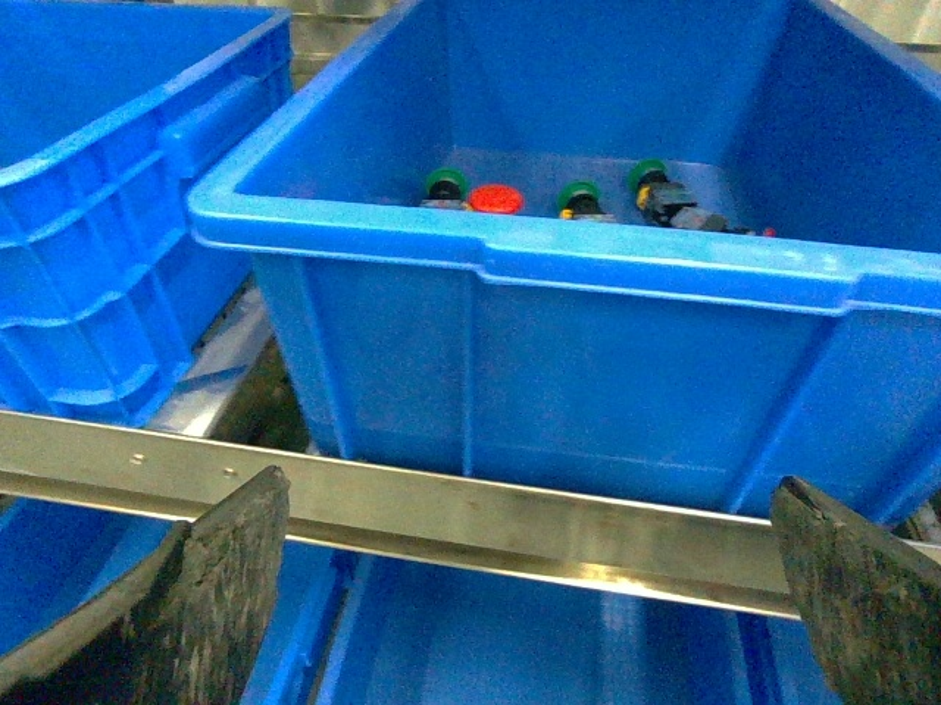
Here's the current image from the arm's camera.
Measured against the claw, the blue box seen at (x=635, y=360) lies right.
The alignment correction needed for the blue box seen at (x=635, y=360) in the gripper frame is 0.056 m right and 0.045 m down.
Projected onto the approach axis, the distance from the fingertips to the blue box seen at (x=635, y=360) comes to 0.121 m.
